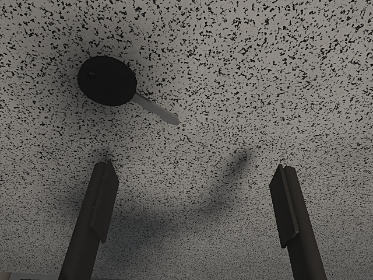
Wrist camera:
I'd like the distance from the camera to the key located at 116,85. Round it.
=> 12 cm
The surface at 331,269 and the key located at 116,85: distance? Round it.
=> 45 cm
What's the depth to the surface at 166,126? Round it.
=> 15 cm
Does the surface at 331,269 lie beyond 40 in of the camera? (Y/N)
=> N
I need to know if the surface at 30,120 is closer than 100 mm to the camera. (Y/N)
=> N
